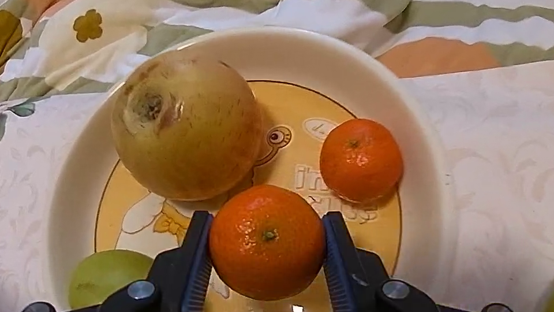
- Suppose the mandarin seen at x=360, y=159 and the green apple swapped spots. In the image, which side of the mandarin seen at x=360, y=159 would the green apple then be on: left or right?
- right
- To slide the mandarin seen at x=360, y=159 horizontally in the image until it touches the green apple, which way does the mandarin seen at x=360, y=159 move, right or left?
- left
- Ranked by vertical place in the image, with rank 1 nearest the top edge, which of the mandarin seen at x=360, y=159 or the green apple has the higher-numbered rank?
- the green apple
- A puck slides from the cream plate seen at x=415, y=109 horizontally toward the right border of the image. Will it go over the image's central vertical line?
- no
